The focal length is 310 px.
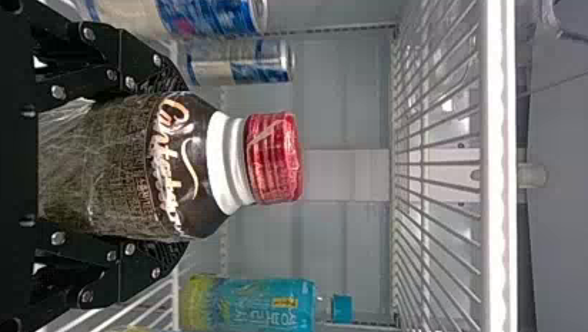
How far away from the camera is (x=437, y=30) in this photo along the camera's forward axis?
0.917 feet

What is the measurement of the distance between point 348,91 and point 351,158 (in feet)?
0.368

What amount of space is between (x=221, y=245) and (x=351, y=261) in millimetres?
220

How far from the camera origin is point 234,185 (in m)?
0.129

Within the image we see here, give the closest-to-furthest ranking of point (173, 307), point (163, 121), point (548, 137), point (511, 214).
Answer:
point (163, 121) → point (511, 214) → point (173, 307) → point (548, 137)

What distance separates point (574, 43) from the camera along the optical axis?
0.179 meters

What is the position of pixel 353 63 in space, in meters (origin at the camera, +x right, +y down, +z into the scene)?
(0.098, -0.170, 0.509)

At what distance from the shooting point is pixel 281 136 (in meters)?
0.122

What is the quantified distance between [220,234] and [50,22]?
45.9 centimetres

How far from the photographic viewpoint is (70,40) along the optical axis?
0.109m

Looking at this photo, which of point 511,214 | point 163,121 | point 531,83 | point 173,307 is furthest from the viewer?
point 173,307

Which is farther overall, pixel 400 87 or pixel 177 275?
pixel 400 87

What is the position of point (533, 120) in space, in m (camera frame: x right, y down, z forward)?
(0.342, -0.065, 0.435)

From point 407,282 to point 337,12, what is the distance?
0.379 metres

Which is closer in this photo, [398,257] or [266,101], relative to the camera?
[398,257]

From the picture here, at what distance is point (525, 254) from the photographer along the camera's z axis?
0.459 metres

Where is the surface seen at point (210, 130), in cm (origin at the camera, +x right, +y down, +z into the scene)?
(-3.4, -1.5, 12.6)

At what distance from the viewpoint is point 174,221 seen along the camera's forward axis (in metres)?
0.121

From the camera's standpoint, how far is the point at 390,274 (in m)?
0.501

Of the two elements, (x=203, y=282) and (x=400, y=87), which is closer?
(x=203, y=282)

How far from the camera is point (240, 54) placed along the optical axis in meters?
0.362

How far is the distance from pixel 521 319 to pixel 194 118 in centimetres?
56.7

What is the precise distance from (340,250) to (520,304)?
0.919 ft
